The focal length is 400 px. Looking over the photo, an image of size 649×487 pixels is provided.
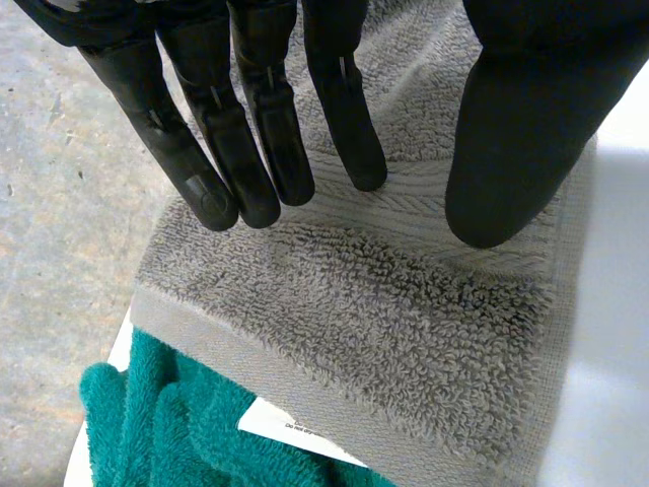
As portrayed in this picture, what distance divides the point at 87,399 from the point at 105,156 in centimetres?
28.1

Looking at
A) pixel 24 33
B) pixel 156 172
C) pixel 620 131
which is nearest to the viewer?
pixel 620 131

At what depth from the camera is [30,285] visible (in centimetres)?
42.6

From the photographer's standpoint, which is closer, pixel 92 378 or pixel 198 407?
pixel 198 407

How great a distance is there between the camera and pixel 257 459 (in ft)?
0.43

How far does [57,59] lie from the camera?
1.310ft

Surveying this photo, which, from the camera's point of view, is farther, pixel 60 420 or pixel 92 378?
pixel 60 420

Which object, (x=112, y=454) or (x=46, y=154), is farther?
(x=46, y=154)

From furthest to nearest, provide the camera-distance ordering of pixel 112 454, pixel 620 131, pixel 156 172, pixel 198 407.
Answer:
pixel 156 172, pixel 112 454, pixel 198 407, pixel 620 131

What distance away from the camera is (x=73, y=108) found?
0.41m

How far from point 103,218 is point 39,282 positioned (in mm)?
95

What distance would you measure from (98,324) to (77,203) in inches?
5.74

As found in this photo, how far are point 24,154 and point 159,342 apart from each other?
0.973ft

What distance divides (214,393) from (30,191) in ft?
1.24

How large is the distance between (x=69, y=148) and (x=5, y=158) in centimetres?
5.6

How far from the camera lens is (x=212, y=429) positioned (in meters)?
0.15

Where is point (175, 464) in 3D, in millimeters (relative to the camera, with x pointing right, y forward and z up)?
(-66, 175, -96)

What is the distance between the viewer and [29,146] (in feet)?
1.32

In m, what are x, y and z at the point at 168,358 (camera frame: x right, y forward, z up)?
(-0.095, 0.241, -0.068)

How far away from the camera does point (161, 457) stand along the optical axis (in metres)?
0.18

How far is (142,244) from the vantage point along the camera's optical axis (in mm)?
484

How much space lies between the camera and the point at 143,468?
7.55 inches

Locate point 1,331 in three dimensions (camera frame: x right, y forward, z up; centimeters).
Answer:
(-34.3, 41.8, -8.9)
